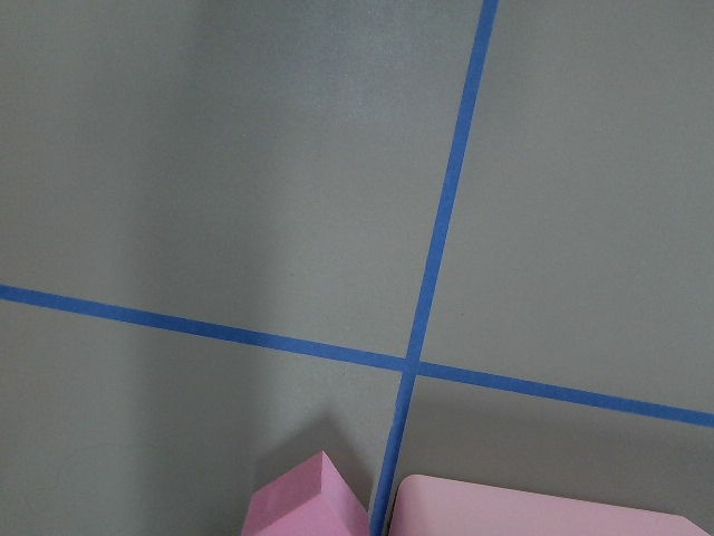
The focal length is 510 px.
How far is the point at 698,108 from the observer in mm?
354

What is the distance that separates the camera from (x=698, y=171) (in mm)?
359

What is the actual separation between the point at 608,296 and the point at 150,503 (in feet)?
1.181

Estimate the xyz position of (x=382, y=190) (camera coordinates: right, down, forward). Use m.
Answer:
(0.017, -0.052, 0.352)

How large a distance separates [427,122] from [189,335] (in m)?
0.220

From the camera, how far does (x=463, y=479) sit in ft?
1.237

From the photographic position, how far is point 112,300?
35.2 centimetres

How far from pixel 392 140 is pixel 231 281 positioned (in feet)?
0.480

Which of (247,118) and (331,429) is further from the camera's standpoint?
(331,429)

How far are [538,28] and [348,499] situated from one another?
34.4cm

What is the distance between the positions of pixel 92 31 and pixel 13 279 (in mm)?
173

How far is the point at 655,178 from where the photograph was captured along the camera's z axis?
35.9 centimetres

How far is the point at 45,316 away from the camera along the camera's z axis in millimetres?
351

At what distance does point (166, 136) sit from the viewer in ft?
1.122

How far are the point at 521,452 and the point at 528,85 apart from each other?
0.855 ft

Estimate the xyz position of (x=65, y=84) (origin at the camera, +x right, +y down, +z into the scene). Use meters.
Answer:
(-0.191, -0.119, 0.336)

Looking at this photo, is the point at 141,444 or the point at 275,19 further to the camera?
the point at 141,444

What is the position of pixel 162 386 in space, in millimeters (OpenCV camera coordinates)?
(-136, 84, 360)

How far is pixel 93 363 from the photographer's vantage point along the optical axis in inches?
14.03

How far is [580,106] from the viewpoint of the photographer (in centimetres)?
35.1

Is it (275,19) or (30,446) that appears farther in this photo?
(30,446)
